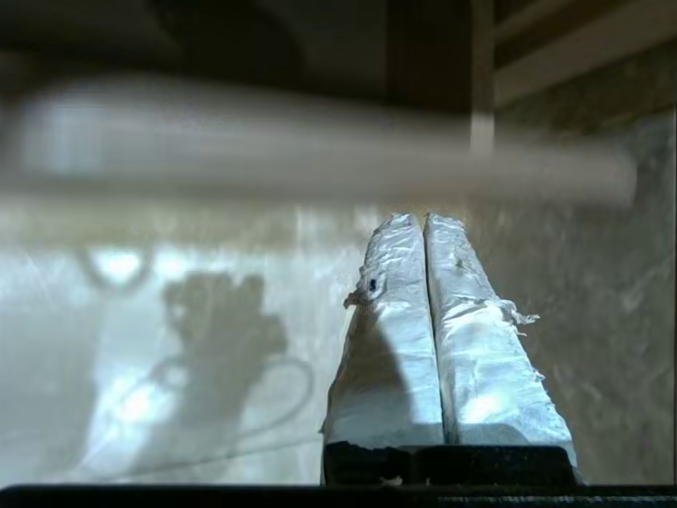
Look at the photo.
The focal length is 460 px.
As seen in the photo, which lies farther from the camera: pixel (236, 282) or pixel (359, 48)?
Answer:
Pixel (236, 282).
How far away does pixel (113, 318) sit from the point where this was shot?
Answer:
22.0 inches.
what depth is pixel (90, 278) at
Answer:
21.7 inches.
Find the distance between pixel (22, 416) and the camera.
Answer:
20.8 inches.
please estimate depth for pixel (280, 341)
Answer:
24.8 inches.
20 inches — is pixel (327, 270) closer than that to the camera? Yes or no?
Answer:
No.
